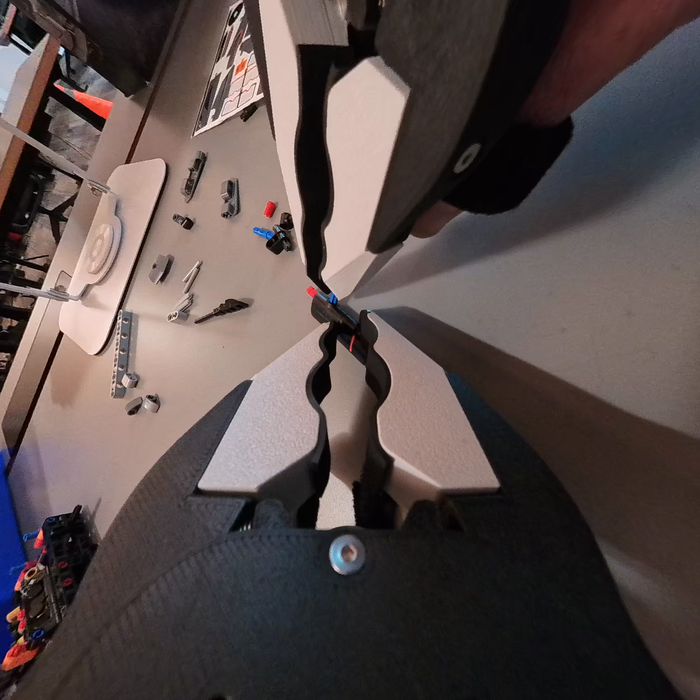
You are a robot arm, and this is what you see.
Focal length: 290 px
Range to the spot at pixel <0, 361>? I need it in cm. 336.4 centimetres
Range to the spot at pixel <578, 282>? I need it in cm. 10.9 centimetres
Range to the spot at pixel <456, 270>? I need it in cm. 13.3 centimetres
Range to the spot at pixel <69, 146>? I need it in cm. 337.8 centimetres
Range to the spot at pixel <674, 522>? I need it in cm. 8.6 centimetres
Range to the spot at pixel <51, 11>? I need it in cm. 32.9 centimetres
